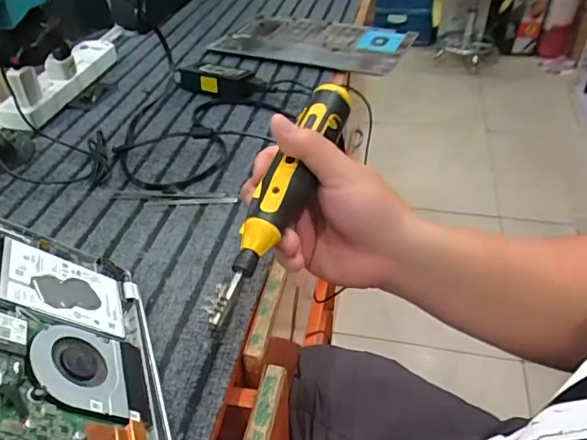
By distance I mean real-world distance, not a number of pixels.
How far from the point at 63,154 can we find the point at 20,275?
0.996 ft

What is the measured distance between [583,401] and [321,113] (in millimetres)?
253

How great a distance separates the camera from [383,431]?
0.521 meters

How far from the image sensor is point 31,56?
0.547 meters

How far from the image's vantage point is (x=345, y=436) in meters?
0.525

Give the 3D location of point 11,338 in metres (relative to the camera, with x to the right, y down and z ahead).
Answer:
(-0.180, 0.075, 0.310)

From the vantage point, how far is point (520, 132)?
2.122 meters

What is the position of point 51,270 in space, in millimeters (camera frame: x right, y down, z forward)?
(-190, 40, 388)

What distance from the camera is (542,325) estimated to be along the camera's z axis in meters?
0.389

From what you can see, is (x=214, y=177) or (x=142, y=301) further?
(x=214, y=177)

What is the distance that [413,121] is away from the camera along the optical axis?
2.008m

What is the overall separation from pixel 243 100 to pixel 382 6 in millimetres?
1813

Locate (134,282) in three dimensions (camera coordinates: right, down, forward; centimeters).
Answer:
(-14.5, 5.7, 45.1)

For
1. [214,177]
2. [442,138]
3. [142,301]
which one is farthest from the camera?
[442,138]

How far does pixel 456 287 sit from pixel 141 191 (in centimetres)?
35.6

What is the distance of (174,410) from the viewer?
360 mm

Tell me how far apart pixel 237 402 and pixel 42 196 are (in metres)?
0.334

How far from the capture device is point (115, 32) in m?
0.925

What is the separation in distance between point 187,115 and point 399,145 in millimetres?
1342

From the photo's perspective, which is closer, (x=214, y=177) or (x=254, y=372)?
(x=254, y=372)

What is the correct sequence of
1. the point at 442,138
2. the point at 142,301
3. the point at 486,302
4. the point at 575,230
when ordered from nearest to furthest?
the point at 486,302 → the point at 142,301 → the point at 575,230 → the point at 442,138

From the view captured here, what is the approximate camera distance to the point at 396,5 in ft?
7.584

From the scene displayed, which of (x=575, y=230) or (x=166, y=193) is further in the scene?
(x=575, y=230)
